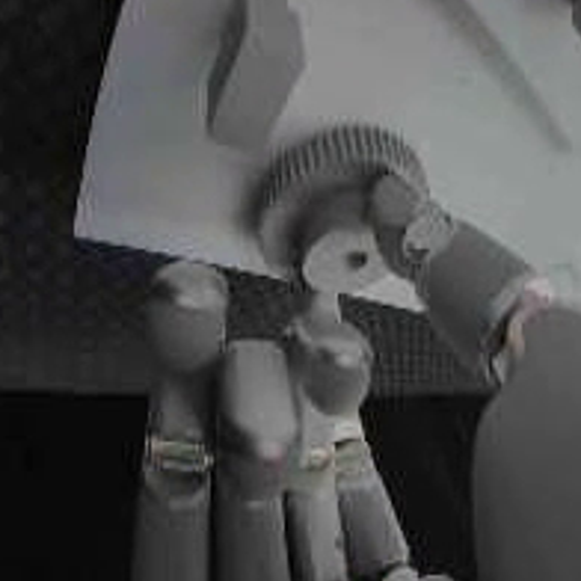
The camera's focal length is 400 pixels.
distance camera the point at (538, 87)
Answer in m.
0.094 metres.
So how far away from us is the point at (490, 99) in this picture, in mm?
112 millimetres.
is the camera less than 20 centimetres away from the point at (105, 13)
Yes.
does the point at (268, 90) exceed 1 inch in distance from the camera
Yes.
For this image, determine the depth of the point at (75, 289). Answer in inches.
6.2 inches.
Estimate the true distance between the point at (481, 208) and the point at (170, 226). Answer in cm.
12.3 centimetres.
